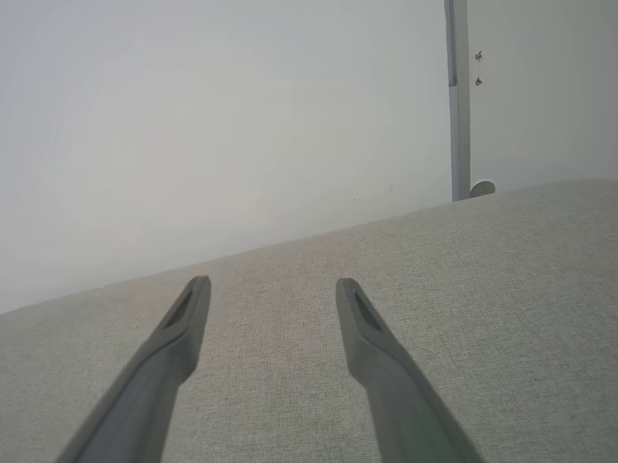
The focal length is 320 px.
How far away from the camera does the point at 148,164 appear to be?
505 mm

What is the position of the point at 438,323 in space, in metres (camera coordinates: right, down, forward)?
(0.097, 0.070, 0.253)

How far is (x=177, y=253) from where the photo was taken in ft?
1.96

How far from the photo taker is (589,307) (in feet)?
0.78

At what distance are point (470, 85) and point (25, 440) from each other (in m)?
0.71

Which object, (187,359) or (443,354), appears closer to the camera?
(187,359)

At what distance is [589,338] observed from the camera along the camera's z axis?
21.9 centimetres

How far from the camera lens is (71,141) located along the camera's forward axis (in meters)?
0.47

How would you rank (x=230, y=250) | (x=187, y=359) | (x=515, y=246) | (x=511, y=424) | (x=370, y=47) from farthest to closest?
1. (x=230, y=250)
2. (x=370, y=47)
3. (x=515, y=246)
4. (x=511, y=424)
5. (x=187, y=359)

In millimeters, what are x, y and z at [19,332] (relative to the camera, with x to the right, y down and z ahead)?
(-428, 152, 409)

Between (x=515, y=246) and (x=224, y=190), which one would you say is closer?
(x=515, y=246)

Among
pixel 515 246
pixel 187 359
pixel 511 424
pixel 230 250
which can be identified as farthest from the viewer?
pixel 230 250

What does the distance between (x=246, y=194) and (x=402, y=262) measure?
315 mm

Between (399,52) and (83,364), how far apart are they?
561 mm

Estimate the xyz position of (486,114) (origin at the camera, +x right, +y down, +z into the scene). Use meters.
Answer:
(0.286, -0.190, 0.547)

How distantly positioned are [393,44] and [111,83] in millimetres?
411

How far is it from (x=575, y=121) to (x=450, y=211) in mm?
361

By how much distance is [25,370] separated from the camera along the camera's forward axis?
1.074 ft

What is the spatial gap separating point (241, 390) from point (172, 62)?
17.16 inches

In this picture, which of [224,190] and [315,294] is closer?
[315,294]

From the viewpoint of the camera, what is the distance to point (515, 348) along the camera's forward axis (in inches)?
8.82

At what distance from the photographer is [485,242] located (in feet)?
1.05

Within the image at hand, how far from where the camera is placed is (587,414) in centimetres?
18.4
